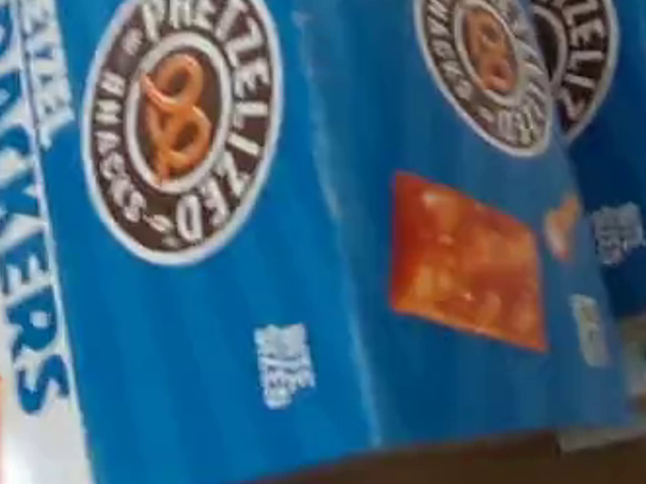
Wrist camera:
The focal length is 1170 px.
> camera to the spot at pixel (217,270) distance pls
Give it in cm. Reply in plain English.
Relative to the camera, the spot at pixel (217,270) sits at a depth of 21.0 centimeters.
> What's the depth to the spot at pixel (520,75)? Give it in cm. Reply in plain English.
In camera coordinates, the spot at pixel (520,75) has a depth of 22.9 centimeters.
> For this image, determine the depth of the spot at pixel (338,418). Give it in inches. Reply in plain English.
The z-distance from the camera to the spot at pixel (338,418) is 7.3 inches.
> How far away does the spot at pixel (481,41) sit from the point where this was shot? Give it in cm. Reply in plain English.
The spot at pixel (481,41) is at a depth of 22.3 centimeters.
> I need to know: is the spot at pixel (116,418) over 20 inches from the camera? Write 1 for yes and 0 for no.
0
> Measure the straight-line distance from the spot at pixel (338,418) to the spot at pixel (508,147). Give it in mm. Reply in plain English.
The actual distance between the spot at pixel (338,418) and the spot at pixel (508,147) is close to 64 millimeters.
